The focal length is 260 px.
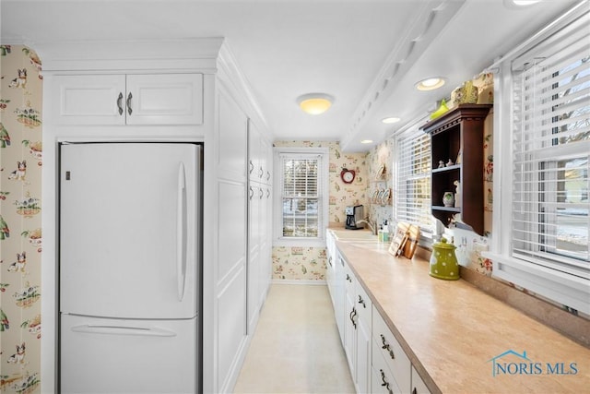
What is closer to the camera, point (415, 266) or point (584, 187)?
point (584, 187)

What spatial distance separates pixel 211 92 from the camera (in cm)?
153

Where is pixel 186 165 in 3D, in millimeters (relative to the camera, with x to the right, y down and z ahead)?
(-620, -179, 1494)

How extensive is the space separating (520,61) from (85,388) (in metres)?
2.92

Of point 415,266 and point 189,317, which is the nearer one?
point 189,317

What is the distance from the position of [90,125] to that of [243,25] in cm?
108

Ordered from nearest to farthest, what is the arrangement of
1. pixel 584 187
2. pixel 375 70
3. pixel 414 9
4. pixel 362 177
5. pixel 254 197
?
pixel 584 187 < pixel 414 9 < pixel 375 70 < pixel 254 197 < pixel 362 177

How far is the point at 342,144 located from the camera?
12.8 feet

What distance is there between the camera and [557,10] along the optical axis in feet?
3.16

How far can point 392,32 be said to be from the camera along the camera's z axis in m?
1.42

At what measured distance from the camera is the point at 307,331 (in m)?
2.75

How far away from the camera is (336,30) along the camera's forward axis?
4.62ft

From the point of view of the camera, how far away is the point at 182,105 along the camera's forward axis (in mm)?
1538

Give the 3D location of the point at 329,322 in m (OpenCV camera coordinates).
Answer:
(0.39, 1.42, 2.95)

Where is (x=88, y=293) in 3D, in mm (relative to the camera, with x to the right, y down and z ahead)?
(-1229, 577, 1557)

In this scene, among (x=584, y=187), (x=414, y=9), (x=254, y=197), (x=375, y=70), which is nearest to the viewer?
(x=584, y=187)

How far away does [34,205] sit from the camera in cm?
158

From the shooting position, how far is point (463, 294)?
1354 millimetres

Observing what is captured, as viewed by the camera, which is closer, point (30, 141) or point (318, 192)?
point (30, 141)

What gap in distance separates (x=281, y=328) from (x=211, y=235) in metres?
1.76

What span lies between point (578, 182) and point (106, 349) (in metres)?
2.47

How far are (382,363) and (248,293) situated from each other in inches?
59.2

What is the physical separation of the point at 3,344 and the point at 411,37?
291cm
